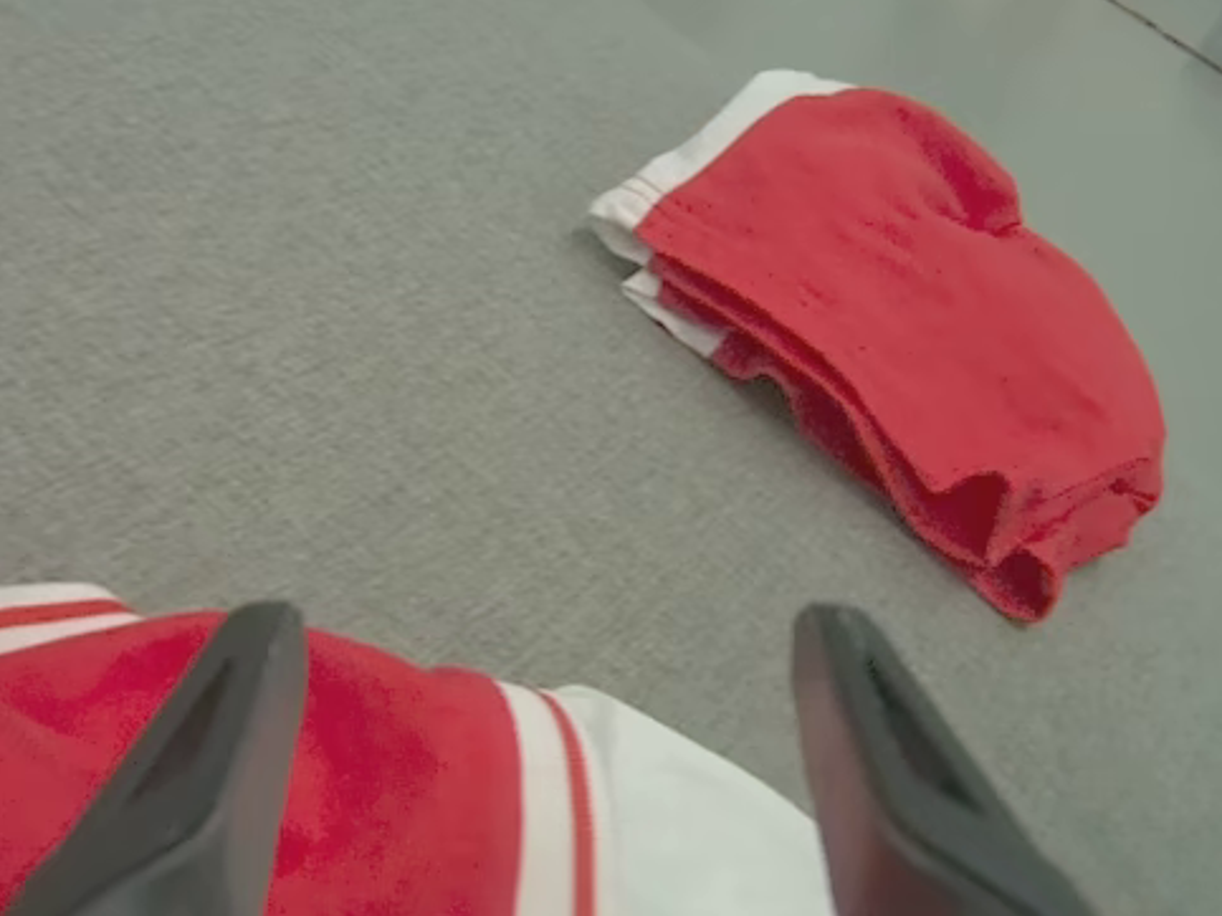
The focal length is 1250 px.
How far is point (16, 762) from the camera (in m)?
0.17
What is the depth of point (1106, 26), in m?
2.59
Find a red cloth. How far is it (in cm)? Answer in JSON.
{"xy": [843, 246], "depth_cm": 34.5}
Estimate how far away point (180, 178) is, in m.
0.30
